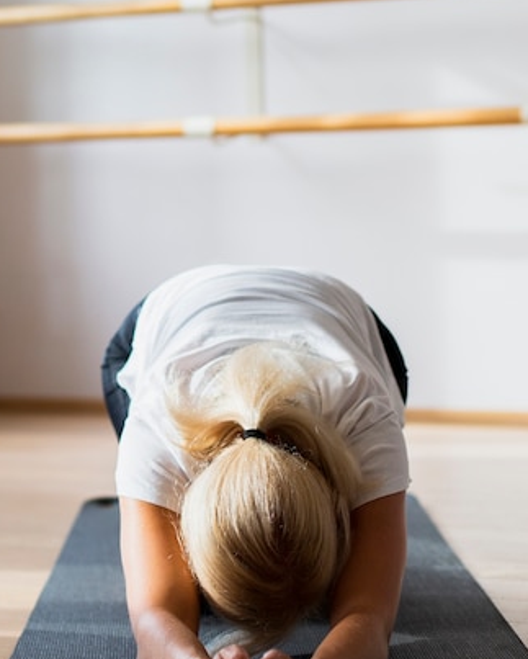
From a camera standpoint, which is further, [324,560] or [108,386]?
[108,386]

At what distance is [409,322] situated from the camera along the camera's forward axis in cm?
334

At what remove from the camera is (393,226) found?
3345 mm

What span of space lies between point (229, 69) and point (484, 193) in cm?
82

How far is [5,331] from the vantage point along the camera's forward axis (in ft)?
12.2

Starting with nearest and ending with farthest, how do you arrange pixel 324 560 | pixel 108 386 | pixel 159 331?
pixel 324 560
pixel 159 331
pixel 108 386

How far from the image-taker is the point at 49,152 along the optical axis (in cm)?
364

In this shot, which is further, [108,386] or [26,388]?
[26,388]

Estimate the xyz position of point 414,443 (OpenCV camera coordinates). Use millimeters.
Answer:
(362, 275, 2935)

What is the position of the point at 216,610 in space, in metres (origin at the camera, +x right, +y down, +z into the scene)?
(-0.04, 0.27, 1.16)

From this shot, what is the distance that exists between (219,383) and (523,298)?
2111 millimetres

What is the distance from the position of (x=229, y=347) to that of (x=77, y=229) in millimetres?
2297

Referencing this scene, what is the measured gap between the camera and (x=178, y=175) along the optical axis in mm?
3526

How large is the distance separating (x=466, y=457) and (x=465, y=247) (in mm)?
765

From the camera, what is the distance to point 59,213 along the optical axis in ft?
11.9

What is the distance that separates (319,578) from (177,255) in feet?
8.12

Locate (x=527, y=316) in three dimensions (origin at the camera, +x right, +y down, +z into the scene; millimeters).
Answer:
(704, -35, 3246)

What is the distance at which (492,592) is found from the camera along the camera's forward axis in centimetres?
160

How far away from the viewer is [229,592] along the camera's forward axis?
3.58 ft

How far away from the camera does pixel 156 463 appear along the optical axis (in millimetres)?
1257

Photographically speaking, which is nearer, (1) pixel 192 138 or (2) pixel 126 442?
(2) pixel 126 442

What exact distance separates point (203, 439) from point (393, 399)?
34 centimetres

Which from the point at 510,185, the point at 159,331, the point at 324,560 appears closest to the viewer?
the point at 324,560
